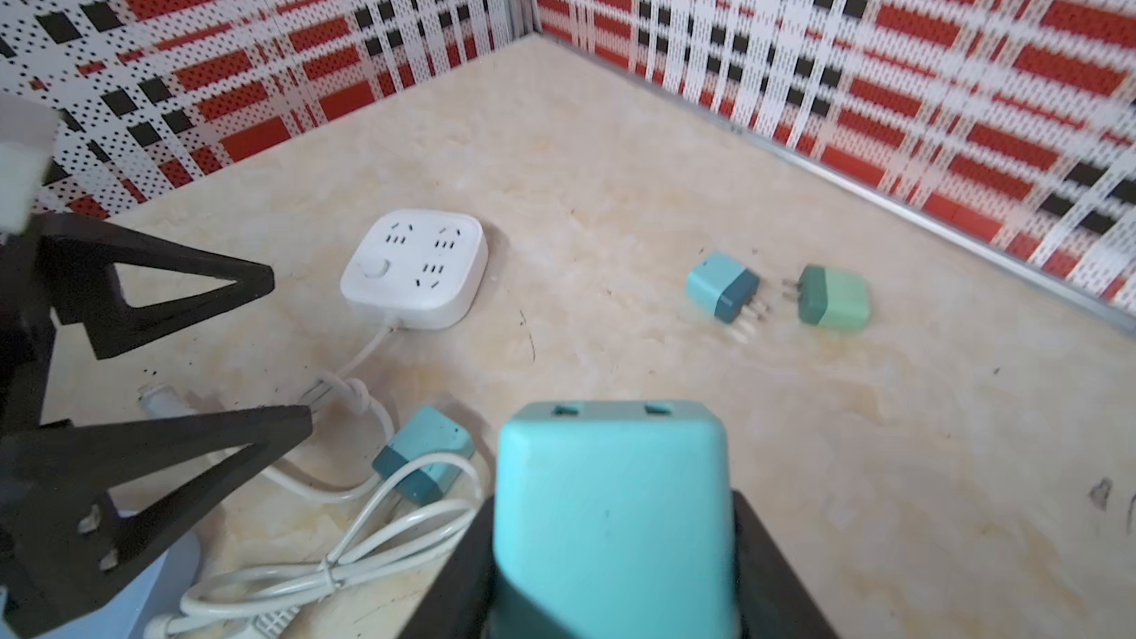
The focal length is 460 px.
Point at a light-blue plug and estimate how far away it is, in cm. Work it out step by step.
Location: (610, 519)
Edges: (494, 543), (734, 543)
Span in pixels = 734 - 494 = 240 px
True span ~ 3.9 cm
Distance = focal length * true span / span in pixels = 460 * 3.9 / 240 = 7.5 cm
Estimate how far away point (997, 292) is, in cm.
39.1
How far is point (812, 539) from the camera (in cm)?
27.4
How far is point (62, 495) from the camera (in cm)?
13.0
